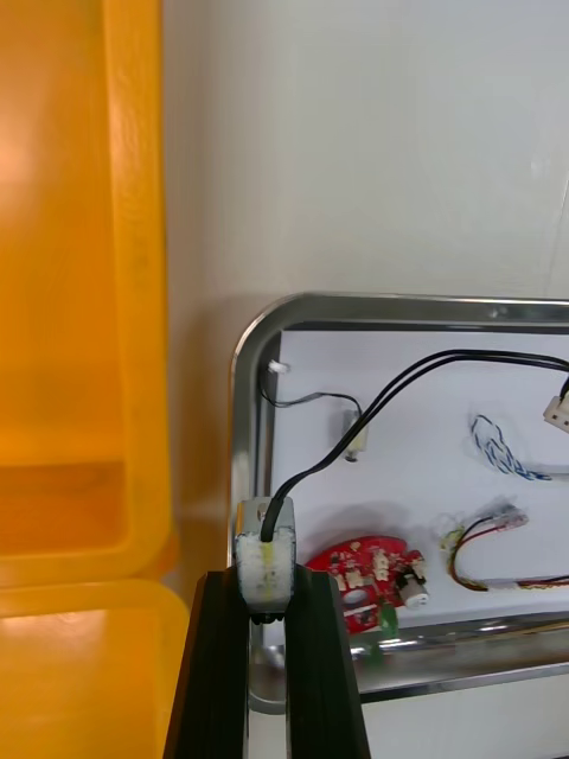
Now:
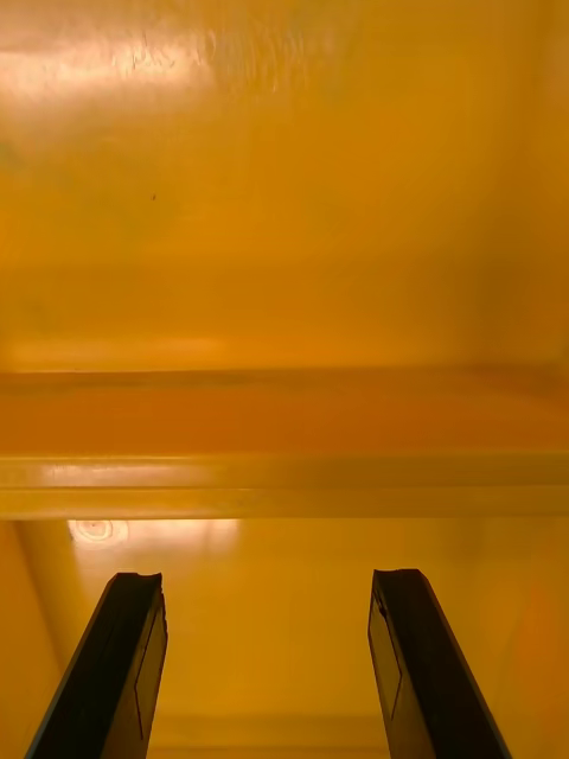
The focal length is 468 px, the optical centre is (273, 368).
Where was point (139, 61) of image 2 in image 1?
out of view
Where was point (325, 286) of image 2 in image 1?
out of view
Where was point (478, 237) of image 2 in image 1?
[19, 353]
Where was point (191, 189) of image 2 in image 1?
out of view
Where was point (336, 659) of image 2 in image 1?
out of view
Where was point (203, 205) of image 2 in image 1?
out of view
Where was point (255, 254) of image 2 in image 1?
out of view
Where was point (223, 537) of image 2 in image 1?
out of view
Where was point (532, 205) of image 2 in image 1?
[63, 327]
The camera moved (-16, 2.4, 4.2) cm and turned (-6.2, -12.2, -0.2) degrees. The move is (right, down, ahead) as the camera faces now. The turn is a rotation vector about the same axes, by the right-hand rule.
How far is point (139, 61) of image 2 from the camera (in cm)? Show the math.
Same point in image 1: out of view, so can't triangulate
Depth by eye: about 17.6 cm
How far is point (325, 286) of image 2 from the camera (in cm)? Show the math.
Same point in image 1: out of view, so can't triangulate
Depth by eye: about 20.9 cm
